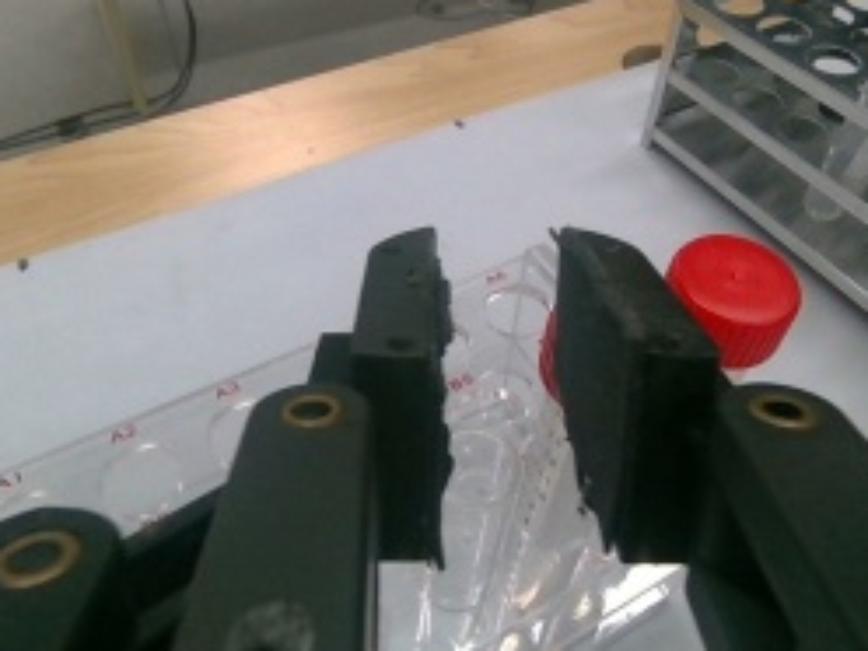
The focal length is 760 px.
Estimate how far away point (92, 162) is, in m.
0.376
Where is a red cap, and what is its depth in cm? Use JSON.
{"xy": [733, 278], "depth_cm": 12.1}
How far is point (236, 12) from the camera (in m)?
1.878
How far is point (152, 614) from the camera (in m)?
0.064
